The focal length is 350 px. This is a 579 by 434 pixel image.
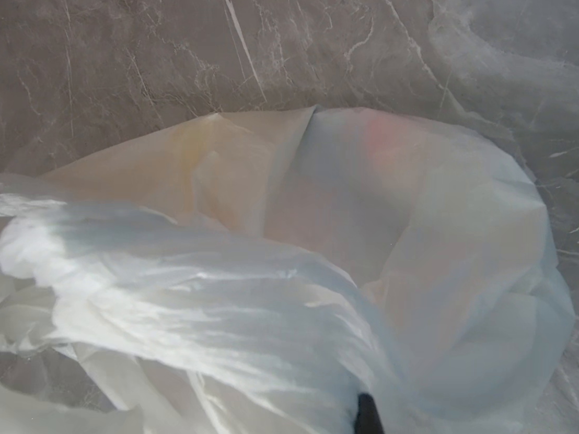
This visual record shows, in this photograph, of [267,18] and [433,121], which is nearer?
[433,121]

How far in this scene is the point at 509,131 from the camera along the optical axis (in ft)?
0.774

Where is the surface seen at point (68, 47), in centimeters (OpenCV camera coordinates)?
(-25.8, -19.0, 47.8)

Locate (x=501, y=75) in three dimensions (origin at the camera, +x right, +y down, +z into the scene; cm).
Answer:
(16.4, -10.2, 24.6)

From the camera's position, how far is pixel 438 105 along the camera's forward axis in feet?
0.867

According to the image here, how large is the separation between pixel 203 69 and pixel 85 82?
15.8 cm

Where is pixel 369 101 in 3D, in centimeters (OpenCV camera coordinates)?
(6.9, -9.2, 29.1)

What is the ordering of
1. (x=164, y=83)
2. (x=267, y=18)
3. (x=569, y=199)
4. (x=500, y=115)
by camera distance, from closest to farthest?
(x=569, y=199) < (x=500, y=115) < (x=267, y=18) < (x=164, y=83)

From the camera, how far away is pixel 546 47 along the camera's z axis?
235 millimetres

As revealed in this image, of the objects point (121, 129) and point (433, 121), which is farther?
point (121, 129)

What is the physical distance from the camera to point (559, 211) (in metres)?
0.212

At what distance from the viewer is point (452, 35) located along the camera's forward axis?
0.885ft

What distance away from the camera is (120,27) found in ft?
1.459

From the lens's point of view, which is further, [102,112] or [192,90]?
[102,112]

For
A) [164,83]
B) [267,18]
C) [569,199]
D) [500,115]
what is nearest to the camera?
[569,199]

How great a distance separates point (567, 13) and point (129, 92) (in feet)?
1.377

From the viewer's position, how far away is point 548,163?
22.0 centimetres

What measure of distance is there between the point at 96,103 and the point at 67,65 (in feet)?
0.256

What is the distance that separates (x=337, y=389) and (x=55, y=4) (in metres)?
0.592

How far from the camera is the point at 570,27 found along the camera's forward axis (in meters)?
0.229

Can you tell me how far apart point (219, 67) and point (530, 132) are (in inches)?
11.49

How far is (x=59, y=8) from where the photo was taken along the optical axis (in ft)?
1.650

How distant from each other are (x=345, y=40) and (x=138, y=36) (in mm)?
246
